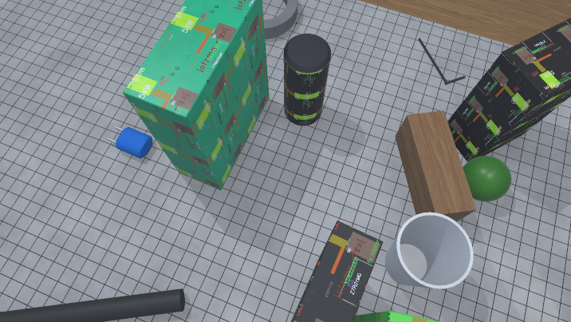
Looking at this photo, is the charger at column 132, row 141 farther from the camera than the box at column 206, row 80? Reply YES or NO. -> YES
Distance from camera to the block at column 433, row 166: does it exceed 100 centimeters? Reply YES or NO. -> NO
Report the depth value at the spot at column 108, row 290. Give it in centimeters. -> 47.2 centimeters
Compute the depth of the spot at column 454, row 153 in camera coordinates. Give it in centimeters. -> 47.4 centimeters
